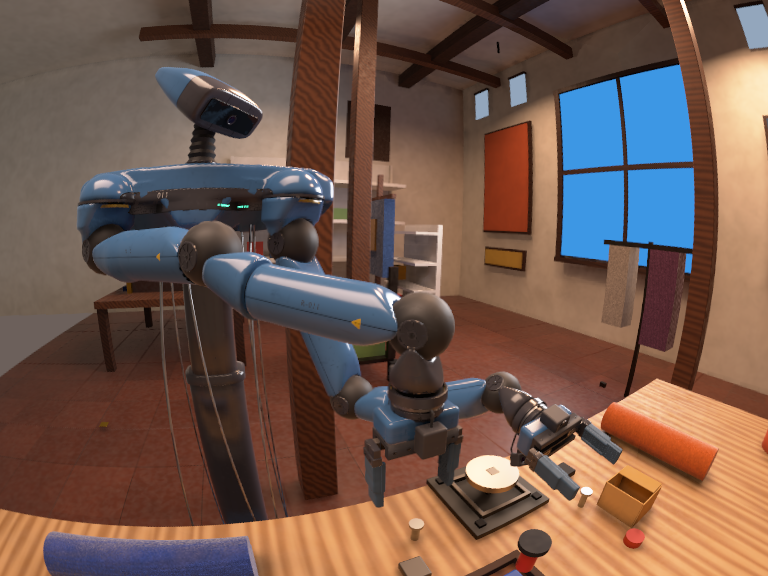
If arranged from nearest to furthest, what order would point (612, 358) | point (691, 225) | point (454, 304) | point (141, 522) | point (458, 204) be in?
point (141, 522), point (691, 225), point (612, 358), point (454, 304), point (458, 204)

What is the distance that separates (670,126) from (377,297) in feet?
16.803

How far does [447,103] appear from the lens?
7.435m

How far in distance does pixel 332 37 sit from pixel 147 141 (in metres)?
5.924

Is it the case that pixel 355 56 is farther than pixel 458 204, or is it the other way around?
pixel 458 204

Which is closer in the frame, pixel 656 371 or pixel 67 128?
pixel 656 371

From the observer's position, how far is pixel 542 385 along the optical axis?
3225 millimetres

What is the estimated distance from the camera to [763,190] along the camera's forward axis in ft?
7.030

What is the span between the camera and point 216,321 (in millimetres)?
839

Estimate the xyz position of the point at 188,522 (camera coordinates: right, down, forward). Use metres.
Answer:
(-1.037, 1.244, 1.335)

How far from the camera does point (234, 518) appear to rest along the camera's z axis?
0.926 meters

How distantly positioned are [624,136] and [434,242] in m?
3.326

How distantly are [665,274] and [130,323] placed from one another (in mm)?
7207

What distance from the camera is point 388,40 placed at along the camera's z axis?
5334 millimetres

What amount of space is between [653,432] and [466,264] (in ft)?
23.971

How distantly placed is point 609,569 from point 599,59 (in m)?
6.368

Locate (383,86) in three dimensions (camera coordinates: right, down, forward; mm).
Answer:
(-11, -4454, 6770)

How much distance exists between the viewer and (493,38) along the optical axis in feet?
16.113

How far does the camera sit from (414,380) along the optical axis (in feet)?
1.139

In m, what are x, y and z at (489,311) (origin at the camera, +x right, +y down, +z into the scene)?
(2.085, 0.464, 6.621)

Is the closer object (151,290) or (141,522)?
(141,522)

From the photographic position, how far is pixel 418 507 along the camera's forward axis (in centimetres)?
80.1

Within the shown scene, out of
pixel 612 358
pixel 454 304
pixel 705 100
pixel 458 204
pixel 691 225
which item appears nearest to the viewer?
pixel 705 100
